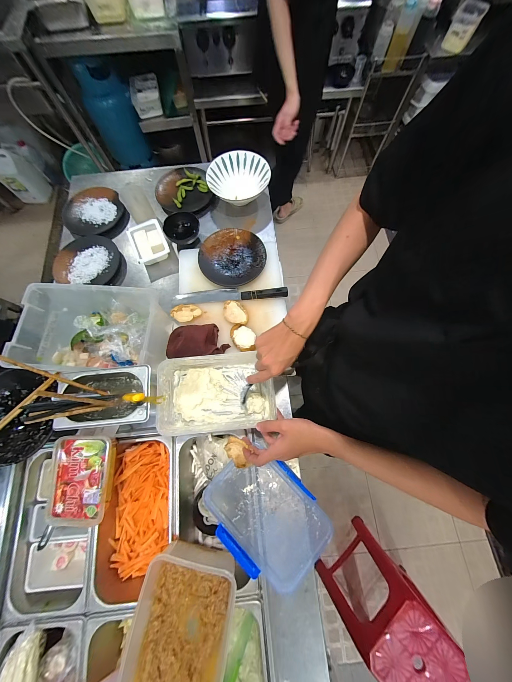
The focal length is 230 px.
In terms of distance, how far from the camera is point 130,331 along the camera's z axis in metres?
0.541

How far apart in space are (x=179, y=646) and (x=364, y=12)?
230.6 centimetres

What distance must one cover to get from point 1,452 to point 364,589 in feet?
5.052

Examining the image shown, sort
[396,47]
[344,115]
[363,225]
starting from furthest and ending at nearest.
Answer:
[344,115]
[396,47]
[363,225]

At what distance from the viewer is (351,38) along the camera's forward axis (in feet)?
3.750

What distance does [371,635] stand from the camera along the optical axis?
74.2 cm

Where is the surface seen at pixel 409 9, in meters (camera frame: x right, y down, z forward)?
(0.716, -1.547, 1.059)

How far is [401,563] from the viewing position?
1.107 m

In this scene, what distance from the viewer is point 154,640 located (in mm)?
424

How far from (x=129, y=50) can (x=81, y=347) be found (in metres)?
1.461

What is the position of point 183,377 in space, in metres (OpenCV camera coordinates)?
(-0.184, 0.093, 0.574)

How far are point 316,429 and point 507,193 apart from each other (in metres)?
0.446

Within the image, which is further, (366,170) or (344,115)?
(366,170)

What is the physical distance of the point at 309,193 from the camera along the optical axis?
68.20 inches

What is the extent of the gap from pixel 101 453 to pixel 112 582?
0.976 ft

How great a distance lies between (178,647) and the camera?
1.386ft

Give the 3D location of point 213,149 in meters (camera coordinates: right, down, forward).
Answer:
(-0.300, -1.360, 1.607)

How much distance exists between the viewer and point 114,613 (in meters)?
0.458

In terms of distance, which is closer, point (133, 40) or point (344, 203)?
point (133, 40)

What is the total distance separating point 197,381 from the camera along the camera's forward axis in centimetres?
55.2

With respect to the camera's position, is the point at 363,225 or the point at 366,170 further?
the point at 366,170

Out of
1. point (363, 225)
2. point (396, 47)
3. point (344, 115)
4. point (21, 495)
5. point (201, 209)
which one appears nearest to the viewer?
point (363, 225)

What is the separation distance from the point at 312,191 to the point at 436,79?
0.827 metres
